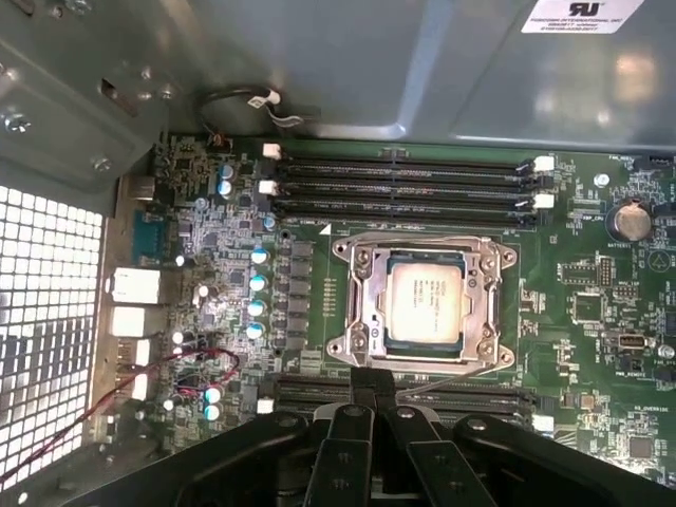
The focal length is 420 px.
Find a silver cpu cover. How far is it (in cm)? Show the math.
Position in the image: (424, 293)
Edges: (346, 300), (497, 306)
Span in pixels = √((497 - 346)² + (306 - 300)²) = 151 px
Physical span ≈ 8.1 cm
Depth = focal length × physical span / span in pixels = 420 × 8.1 / 151 = 22.5 cm
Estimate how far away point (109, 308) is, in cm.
20.6
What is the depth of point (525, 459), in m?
0.093
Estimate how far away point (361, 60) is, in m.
0.166
